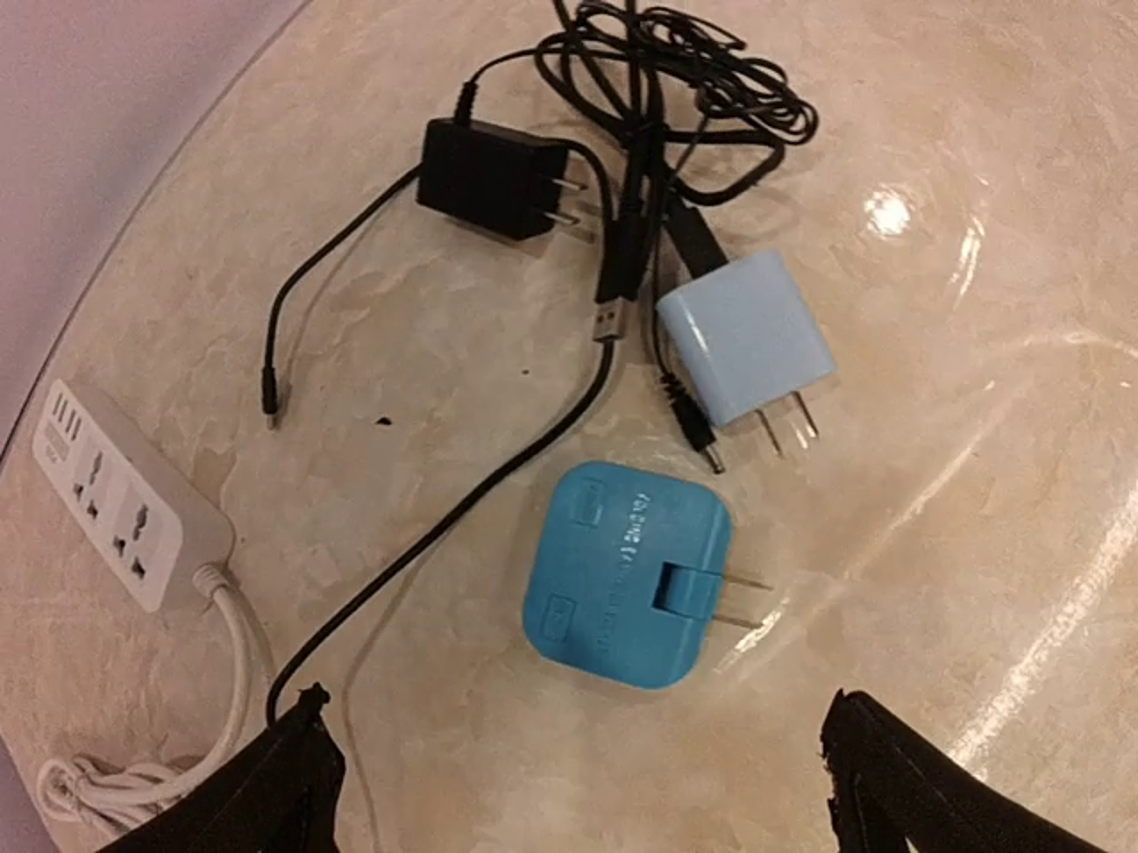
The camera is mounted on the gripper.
- What's the z-distance of the white plug @ column 148, row 523 from the camera?
[A] 15.8 in [B] 8.9 in [C] 5.1 in [D] 27.9 in
- B
- Does the blue cube socket measure wider than 1.6 in across?
[A] Yes [B] No
- A
- What depth does the camera see the blue cube socket at?
[A] 3.8 in [B] 7.3 in
- B
